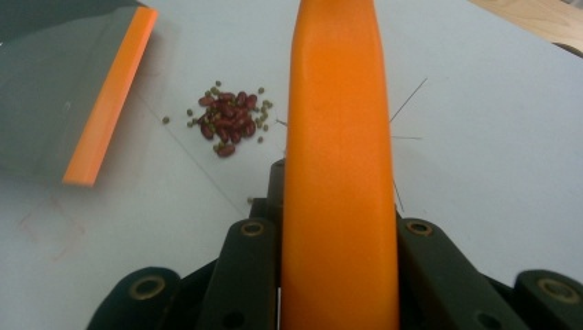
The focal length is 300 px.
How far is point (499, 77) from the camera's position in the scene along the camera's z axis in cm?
24.7

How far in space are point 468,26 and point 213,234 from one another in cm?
28.7

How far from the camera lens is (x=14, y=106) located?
24.9 centimetres

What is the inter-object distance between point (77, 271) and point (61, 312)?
0.077ft

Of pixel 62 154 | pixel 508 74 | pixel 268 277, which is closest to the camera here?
pixel 268 277

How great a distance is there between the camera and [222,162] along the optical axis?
219mm

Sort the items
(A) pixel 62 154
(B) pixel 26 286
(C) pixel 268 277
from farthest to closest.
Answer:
(A) pixel 62 154
(B) pixel 26 286
(C) pixel 268 277

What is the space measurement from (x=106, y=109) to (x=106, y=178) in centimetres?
5.1

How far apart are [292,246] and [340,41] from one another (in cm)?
5.6

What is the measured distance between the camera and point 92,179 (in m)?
0.18

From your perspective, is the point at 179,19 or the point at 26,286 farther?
the point at 179,19

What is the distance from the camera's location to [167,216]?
20.2 centimetres

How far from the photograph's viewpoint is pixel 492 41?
0.27 meters

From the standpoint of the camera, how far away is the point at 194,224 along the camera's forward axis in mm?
199

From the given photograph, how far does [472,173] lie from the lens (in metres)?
0.21

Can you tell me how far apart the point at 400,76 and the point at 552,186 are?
0.437 feet

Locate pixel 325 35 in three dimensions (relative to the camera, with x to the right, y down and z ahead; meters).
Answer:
(0.010, -0.036, 0.084)

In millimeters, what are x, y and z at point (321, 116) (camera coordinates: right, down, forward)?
(8, -12, 76)

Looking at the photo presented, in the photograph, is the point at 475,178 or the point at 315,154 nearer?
the point at 315,154

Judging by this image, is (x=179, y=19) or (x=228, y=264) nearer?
(x=228, y=264)

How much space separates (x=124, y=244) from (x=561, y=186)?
29.7cm

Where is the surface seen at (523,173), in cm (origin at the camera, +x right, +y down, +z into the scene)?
(16.3, 0.7, 20.8)

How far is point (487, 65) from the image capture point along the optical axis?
9.97 inches
